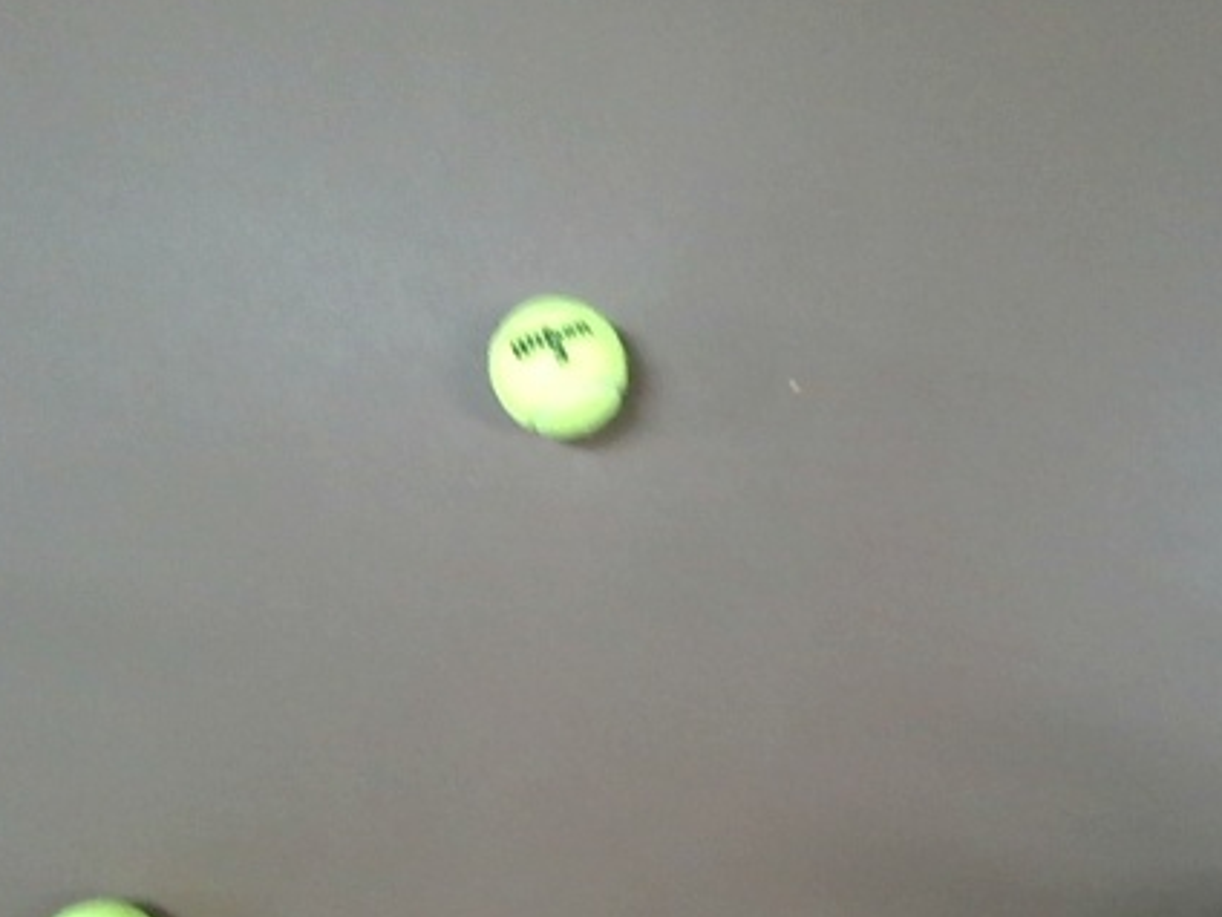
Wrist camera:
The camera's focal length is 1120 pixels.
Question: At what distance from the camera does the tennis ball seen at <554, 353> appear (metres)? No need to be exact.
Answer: 0.55 metres

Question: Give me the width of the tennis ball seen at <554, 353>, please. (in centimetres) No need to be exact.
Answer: 7 centimetres

